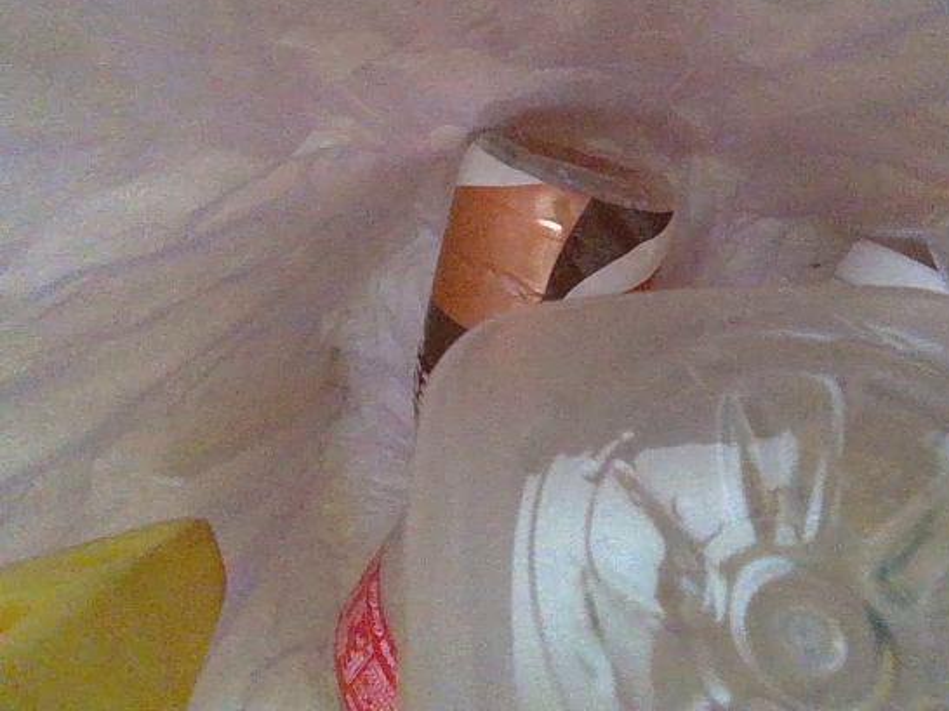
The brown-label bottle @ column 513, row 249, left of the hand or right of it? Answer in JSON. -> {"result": "left"}
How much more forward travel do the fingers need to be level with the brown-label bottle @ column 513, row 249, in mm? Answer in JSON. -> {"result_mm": 87}
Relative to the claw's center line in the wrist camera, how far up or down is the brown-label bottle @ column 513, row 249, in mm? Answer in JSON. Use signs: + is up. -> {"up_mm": 9}
